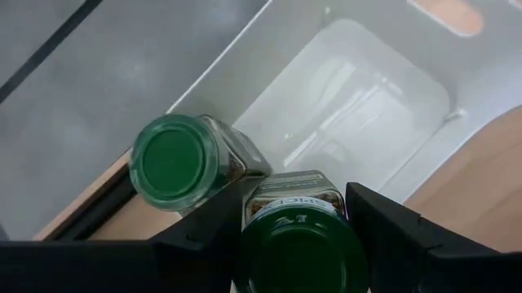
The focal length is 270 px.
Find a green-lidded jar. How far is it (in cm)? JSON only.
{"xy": [302, 256], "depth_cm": 7.7}
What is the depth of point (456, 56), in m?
0.17
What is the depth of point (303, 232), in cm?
7.6
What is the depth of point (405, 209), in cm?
7.9
